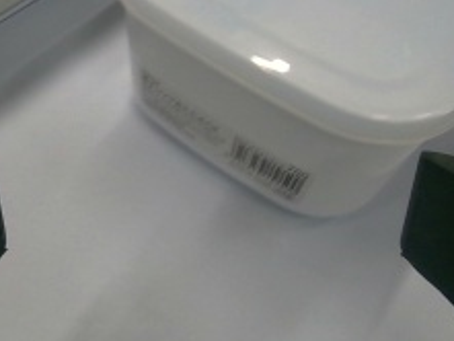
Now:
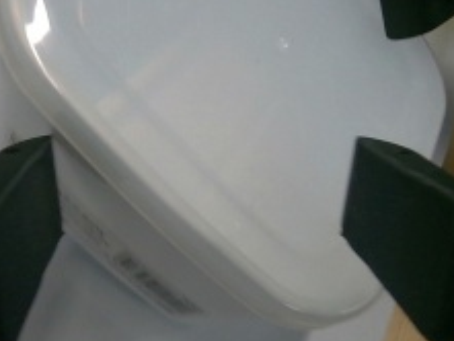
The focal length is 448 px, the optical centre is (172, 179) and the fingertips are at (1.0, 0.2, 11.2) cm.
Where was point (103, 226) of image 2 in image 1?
[215, 121]
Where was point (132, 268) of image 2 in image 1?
[245, 157]
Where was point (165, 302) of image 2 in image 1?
[281, 186]
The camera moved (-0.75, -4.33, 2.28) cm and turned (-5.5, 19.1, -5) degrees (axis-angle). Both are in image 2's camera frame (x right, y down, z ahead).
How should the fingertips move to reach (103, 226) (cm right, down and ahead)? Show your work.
In image 1: (215, 121)
Lens distortion: small
With the camera's turn undone = (215, 121) rotated by (5.5, -19.1, 5) degrees = (70, 72)
Shift in y = 72 − 226 = -154 px
Pixels from centre = 72 − 179 = -107 px
Depth = (focal length × move down − pixels from centre × move ahead) / shift = (448 × (-4.33) − (-107) × 2.28) / (-154) = (-1939.84 − (-243.96)) / (-154) = -1695.88 / (-154) = 11.0 cm
Right of the camera = (x − centre x) × depth / focal length = (103 − 172) × 11.0 / 448 = -1.7 cm
Down from the camera = (y − centre y) × depth / focal length = (226 − 179) × 11.0 / 448 = 1.2 cm
Offset = (right, down, depth) − fingertips = (-1.7, 1.2, 11.0) − (1.0, 0.2, 11.2) = (-2.7, 1.0, -0.2) cm
Between the fingers? maybe
